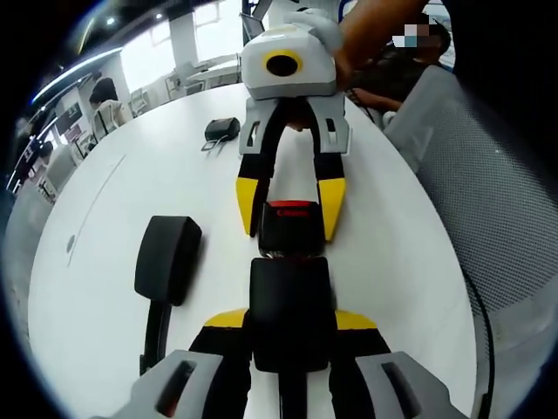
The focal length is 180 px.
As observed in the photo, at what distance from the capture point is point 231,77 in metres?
1.705

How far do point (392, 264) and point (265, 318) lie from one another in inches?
4.56

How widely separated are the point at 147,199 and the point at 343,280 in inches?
10.01

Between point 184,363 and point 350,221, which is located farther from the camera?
point 350,221

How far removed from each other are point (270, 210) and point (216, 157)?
5.99 inches

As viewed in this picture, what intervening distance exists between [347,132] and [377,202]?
0.084 m

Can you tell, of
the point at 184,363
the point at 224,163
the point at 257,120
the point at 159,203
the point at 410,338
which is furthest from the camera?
the point at 224,163

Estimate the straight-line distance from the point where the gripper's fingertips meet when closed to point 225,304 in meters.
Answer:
0.053

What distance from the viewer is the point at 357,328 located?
77 millimetres

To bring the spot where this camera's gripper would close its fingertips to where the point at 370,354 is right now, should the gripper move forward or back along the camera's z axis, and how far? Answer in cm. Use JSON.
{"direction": "back", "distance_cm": 6.0}

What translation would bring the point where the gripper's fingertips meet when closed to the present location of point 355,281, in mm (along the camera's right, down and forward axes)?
(50, -14, 20)

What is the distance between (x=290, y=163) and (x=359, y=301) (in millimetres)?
171

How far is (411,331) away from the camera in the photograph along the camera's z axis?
0.107 m

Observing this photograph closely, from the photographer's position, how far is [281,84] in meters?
0.121

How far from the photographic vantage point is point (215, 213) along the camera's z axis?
177mm

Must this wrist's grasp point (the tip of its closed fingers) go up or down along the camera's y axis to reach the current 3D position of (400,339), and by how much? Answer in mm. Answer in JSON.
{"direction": "down", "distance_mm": 31}

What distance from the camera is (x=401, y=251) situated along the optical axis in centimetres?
14.8

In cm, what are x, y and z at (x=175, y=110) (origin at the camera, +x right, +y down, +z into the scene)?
(-36.2, -36.9, 42.8)

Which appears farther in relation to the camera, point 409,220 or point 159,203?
point 159,203

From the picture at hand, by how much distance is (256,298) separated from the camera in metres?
0.103

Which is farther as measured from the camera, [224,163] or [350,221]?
[224,163]

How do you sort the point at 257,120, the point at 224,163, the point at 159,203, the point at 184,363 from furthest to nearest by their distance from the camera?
the point at 224,163 → the point at 159,203 → the point at 257,120 → the point at 184,363

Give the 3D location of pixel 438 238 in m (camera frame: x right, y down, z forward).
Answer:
(0.165, 0.015, 0.153)

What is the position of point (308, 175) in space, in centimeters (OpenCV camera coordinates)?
(2.3, -5.6, 20.5)

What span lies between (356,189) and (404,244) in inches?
3.12

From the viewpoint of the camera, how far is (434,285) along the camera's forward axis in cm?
12.6

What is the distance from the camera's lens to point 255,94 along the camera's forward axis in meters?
0.137
